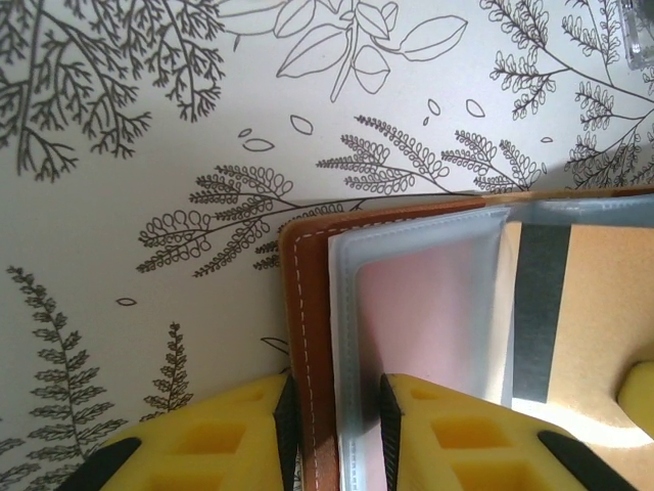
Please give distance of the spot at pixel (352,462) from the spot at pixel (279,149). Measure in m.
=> About 0.074 metres.
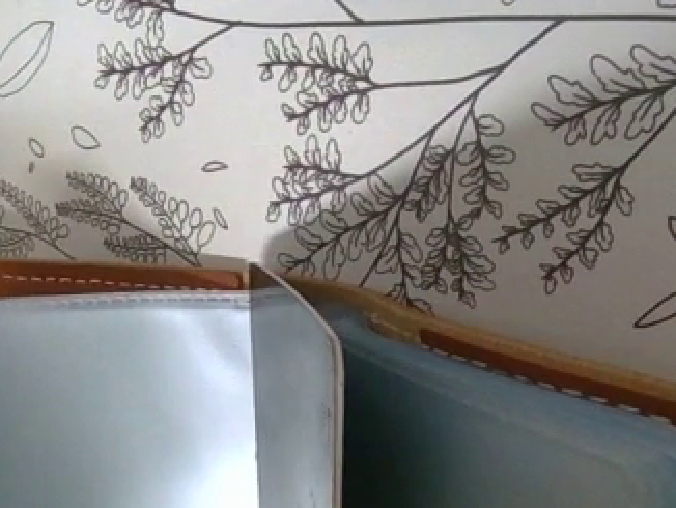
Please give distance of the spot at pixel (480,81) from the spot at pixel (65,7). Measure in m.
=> About 0.076 metres.
